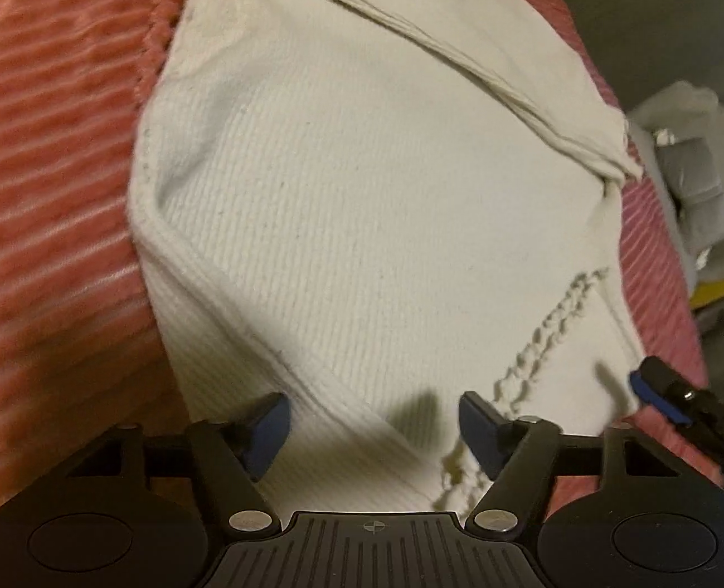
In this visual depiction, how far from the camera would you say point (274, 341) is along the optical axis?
140 mm

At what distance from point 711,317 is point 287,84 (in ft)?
4.54

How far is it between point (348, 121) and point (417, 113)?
0.05 meters

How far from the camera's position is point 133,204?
118 mm

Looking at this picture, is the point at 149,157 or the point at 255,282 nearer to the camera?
the point at 149,157

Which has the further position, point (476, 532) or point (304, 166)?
point (304, 166)

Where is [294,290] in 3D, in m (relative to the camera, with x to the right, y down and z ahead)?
(-0.025, -0.001, 0.151)

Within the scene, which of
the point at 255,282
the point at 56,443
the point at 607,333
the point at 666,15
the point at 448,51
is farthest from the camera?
the point at 666,15

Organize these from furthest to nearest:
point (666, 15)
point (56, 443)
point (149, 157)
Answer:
1. point (666, 15)
2. point (149, 157)
3. point (56, 443)

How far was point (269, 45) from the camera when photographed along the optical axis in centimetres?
16.0

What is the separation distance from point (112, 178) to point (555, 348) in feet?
0.80

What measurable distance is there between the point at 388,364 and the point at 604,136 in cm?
32.7

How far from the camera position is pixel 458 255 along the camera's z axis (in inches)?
7.98

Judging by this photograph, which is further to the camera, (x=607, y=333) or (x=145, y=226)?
(x=607, y=333)

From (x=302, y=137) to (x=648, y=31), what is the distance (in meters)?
1.24

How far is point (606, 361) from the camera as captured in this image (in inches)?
10.48

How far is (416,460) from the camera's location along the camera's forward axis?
0.523ft

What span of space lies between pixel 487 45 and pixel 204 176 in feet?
0.74

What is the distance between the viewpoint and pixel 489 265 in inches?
8.47

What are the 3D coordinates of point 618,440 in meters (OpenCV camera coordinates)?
(0.059, 0.034, 0.079)

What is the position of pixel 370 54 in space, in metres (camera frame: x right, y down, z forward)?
(0.004, -0.130, 0.200)

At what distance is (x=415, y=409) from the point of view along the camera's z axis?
170 millimetres

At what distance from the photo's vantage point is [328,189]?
6.61 inches
